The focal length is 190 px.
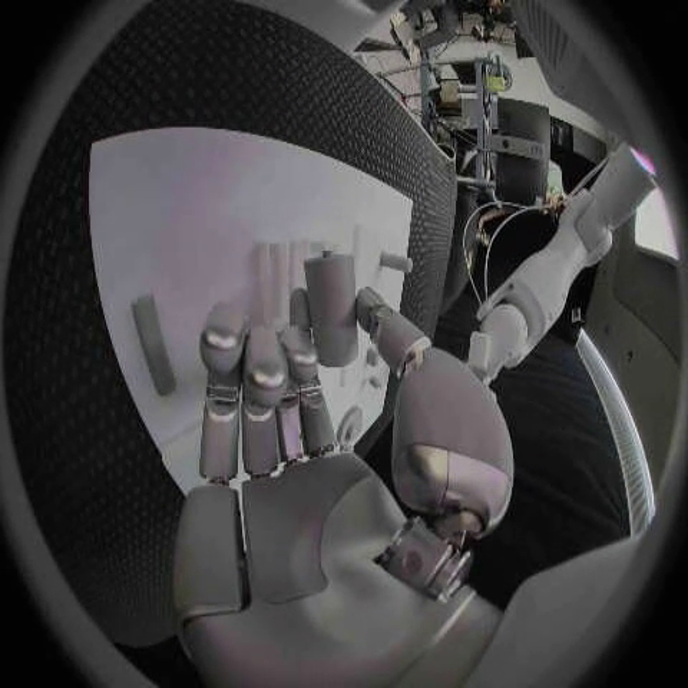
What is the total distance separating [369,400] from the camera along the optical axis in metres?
0.372

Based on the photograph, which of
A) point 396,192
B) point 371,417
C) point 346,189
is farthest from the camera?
point 371,417

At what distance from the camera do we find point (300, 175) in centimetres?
13.6

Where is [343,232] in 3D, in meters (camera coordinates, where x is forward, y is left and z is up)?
(0.192, -0.004, 0.094)

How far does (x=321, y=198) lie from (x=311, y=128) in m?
0.055

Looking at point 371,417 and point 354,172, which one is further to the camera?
point 371,417

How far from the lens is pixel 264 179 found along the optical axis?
11.7 cm

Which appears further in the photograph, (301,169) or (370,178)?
(370,178)

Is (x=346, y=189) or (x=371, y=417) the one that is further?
(x=371, y=417)

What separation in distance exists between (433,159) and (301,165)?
0.362 meters

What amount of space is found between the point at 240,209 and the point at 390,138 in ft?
0.757

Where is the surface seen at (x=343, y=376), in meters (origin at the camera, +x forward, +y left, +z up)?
(0.268, -0.006, -0.038)

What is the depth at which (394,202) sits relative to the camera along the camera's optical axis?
24.8 cm

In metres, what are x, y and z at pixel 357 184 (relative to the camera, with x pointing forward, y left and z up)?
(0.185, -0.020, 0.141)

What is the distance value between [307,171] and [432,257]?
0.413m

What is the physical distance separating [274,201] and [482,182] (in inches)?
47.31

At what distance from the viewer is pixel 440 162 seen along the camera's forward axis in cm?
34.9

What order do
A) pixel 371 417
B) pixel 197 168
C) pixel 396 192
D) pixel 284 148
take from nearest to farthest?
pixel 197 168 → pixel 284 148 → pixel 396 192 → pixel 371 417

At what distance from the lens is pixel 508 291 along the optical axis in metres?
0.275

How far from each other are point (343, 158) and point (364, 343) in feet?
0.636

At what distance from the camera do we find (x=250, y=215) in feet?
0.390

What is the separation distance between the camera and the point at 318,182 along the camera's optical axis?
151 millimetres

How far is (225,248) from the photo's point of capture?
0.114 meters
